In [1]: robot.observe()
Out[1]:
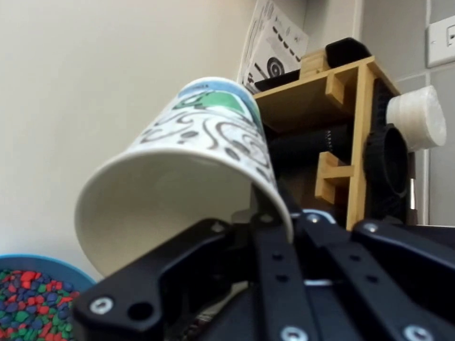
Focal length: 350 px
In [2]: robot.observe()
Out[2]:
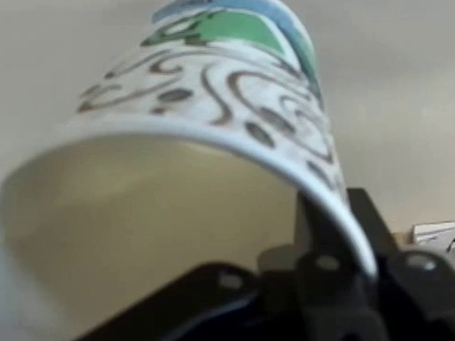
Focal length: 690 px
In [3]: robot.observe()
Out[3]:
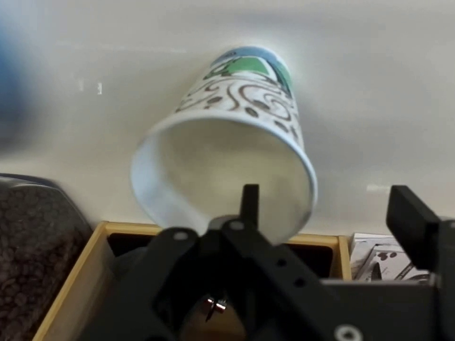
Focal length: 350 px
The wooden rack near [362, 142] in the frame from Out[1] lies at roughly 347mm from the camera.
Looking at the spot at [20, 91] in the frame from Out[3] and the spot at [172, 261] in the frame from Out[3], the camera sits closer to the spot at [172, 261] in the frame from Out[3].
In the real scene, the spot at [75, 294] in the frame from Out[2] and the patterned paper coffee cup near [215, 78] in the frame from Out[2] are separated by 70mm, point to point.
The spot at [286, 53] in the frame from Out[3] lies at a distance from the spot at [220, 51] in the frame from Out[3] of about 45mm.
